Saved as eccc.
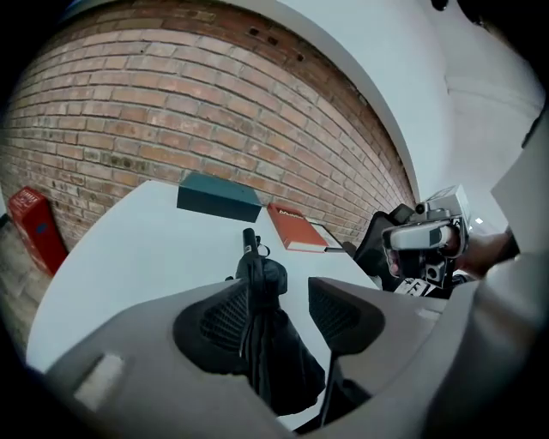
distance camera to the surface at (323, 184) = 25.0 inches
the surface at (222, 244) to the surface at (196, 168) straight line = 12.3 inches
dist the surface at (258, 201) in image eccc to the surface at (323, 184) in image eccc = 15.5 inches
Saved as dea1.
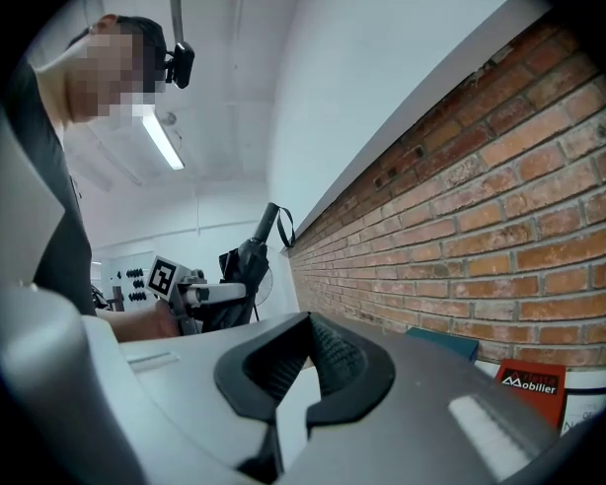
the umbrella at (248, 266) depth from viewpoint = 9.8 inches
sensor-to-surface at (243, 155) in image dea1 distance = 93.6 inches
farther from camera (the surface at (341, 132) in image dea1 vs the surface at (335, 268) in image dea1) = the surface at (335, 268) in image dea1
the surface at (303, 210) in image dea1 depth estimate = 39.7 inches
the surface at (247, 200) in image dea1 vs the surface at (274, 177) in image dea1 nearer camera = the surface at (274, 177) in image dea1
